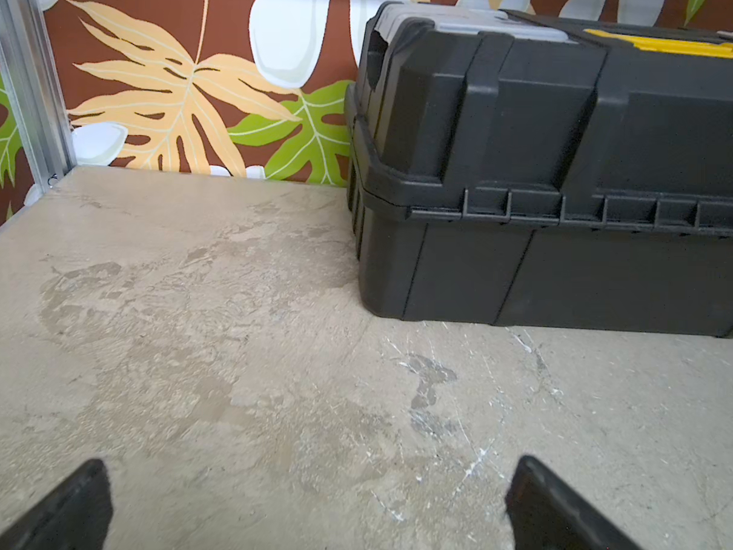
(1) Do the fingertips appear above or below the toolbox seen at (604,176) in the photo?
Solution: In the photo, the fingertips are below the toolbox seen at (604,176).
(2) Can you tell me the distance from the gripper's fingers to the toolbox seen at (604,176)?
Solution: Distance from the fingertips to the toolbox seen at (604,176): 238 mm.
